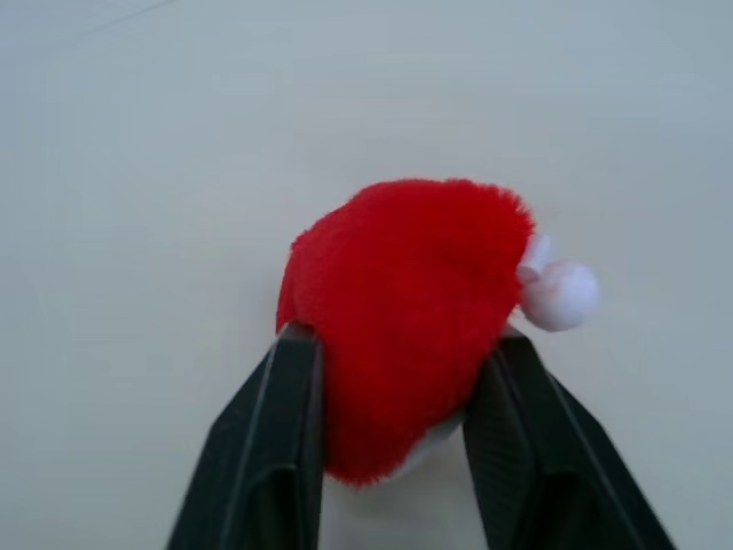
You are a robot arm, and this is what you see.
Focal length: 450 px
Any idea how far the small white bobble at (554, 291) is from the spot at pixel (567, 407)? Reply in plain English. About 2.2 centimeters, straight-line.
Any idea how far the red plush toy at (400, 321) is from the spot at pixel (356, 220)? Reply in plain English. About 2.4 centimeters, straight-line.
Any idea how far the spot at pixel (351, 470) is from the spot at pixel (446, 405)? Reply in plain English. About 2.1 centimeters, straight-line.
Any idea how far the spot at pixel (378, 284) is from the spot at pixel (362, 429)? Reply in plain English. About 2.4 centimeters, straight-line.
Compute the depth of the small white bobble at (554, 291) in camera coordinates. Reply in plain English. 7.8 centimeters, roughly.
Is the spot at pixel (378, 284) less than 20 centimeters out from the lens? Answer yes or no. yes
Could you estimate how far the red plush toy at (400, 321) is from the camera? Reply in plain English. It's about 7.5 centimeters away.
